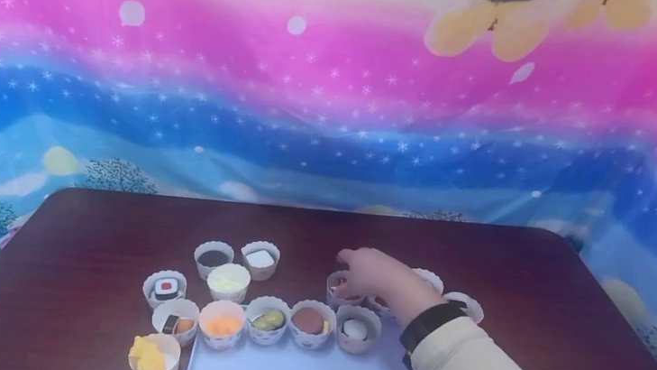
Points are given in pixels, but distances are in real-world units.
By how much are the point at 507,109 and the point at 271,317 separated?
525 millimetres

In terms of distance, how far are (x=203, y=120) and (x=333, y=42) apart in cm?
26.4

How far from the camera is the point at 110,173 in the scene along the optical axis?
0.776 meters

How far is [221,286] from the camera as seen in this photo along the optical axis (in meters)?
0.614

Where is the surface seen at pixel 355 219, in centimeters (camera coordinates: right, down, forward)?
(5.4, 8.1, 90.0)

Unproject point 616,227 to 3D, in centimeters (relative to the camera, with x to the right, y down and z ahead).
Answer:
(48.4, 8.0, 79.5)

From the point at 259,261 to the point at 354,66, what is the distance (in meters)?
0.364

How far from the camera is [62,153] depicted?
0.747 m

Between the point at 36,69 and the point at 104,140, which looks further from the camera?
the point at 104,140

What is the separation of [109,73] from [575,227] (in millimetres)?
925

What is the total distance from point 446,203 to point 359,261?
335 mm

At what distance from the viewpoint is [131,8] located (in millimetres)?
578

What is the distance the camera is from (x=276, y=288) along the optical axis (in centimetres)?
66.4

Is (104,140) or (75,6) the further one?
(104,140)

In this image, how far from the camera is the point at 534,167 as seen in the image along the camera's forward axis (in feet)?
2.670

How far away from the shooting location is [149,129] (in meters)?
0.688

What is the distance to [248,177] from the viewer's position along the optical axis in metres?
0.764

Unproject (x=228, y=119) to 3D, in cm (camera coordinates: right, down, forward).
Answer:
(-17.1, -12.6, 71.4)

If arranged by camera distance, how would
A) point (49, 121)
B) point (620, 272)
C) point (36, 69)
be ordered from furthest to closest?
point (620, 272) > point (49, 121) > point (36, 69)

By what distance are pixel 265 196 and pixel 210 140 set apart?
0.165 metres

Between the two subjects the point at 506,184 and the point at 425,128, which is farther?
the point at 506,184

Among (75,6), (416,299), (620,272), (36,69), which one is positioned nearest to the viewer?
(416,299)

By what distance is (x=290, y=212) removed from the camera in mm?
889
